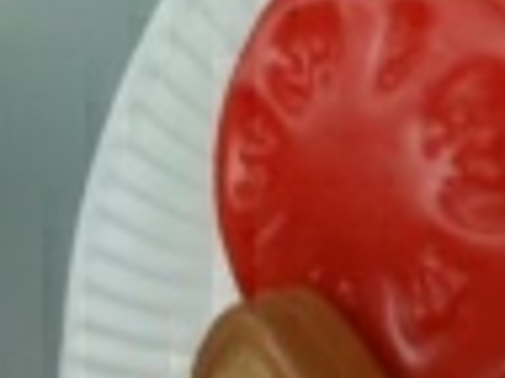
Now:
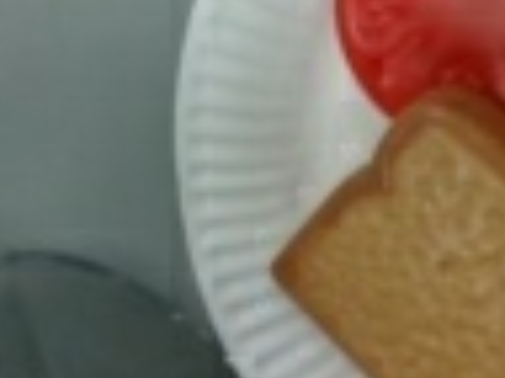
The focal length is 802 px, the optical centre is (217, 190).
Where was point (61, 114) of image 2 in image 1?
[21, 228]
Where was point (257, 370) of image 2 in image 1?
out of view
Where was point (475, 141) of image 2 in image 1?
out of view
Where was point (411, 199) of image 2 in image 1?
out of view
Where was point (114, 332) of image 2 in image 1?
out of view
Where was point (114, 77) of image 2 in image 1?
[69, 196]
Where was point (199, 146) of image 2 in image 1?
[92, 297]
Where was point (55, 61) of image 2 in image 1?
[27, 168]
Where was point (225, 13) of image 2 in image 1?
[138, 137]
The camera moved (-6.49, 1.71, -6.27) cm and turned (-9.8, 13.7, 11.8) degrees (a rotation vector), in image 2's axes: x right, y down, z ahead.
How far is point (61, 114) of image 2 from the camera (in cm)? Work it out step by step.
In image 1: (21, 228)
Lens distortion: small
With the camera's turn undone = (21, 228) rotated by (9.8, -13.7, -11.8) degrees = (-200, 152)
Disparity in x = -200 - 61 = -261 px
Pixels from centre = -200 - 217 = -417 px
Depth = (focal length * move right - pixels from centre * move ahead) / disparity = (802 * (-6.49) - (-417) * (-6.27)) / (-261) = (-5204.98 - 2614.59) / (-261) = -7819.57 / (-261) = 30.0 cm
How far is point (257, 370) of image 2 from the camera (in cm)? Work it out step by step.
In image 1: out of view, so can't triangulate
Depth by eye ~ 24.5 cm
